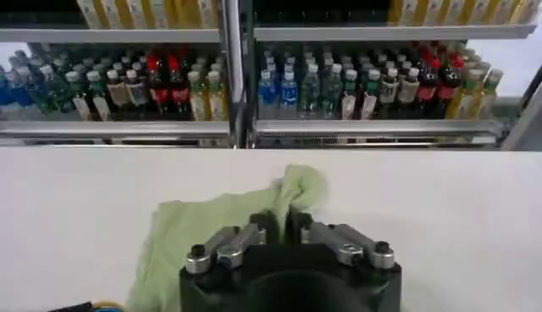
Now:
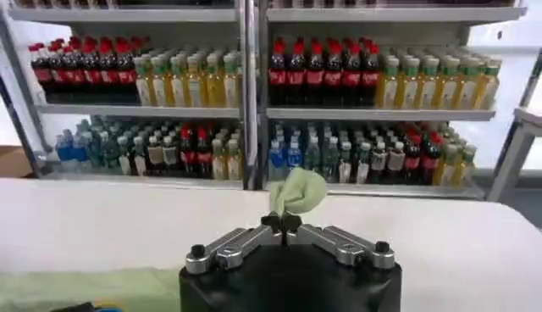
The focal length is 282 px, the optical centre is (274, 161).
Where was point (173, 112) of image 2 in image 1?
[131, 36]
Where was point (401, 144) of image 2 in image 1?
[416, 71]
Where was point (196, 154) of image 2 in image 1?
[170, 91]
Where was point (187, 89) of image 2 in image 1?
[147, 3]
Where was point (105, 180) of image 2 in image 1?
[60, 128]
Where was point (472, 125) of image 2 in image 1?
[489, 46]
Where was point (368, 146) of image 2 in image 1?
[377, 74]
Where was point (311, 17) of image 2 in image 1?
out of view
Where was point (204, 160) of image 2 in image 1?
[180, 98]
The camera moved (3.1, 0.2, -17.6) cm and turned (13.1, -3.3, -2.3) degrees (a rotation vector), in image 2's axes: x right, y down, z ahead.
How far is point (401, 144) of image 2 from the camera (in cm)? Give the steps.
Same point in image 1: (416, 71)
Lens distortion: small
With the camera's turn undone = (416, 71) rotated by (-13.1, 3.3, 2.3) degrees = (433, 143)
Parallax in x = 433 - 401 = 32 px
Pixels from centre = 433 - 274 = 159 px
Depth = (focal length × move right - pixels from centre × move ahead) / parallax = (282 × 3.1 - 159 × (-17.6)) / 32 = (874.2 - (-2798.4)) / 32 = 3672.6 / 32 = 114.8 cm
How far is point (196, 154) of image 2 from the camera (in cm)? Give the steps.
Same point in image 1: (170, 91)
Lens distortion: small
With the camera's turn undone = (170, 91) rotated by (-13.1, 3.3, 2.3) degrees = (192, 154)
Parallax in x = 192 - 196 = -4 px, too small to triangulate
Depth ≈ 124.2 cm
